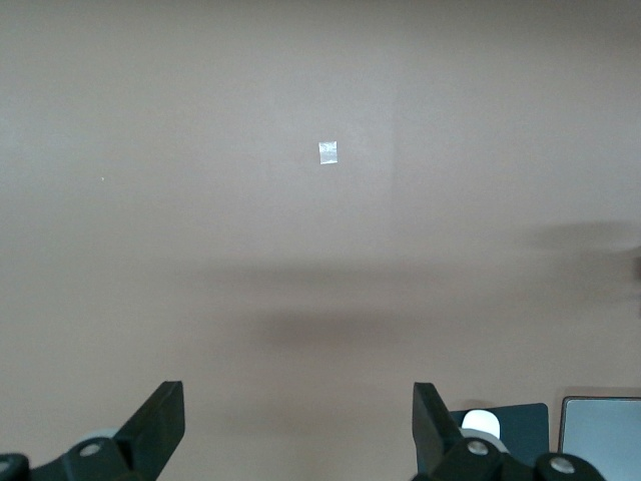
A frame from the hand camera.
the surface at x=326, y=222 / the surface at x=114, y=113 distance	34 cm
depth reading for the surface at x=308, y=421	61 cm
the surface at x=210, y=336 depth estimate	59 cm
the surface at x=494, y=213 depth	56 cm
depth reading for the surface at x=119, y=36	53 cm
viewer distance to the surface at x=114, y=113	54 cm
the surface at x=326, y=222 depth	56 cm
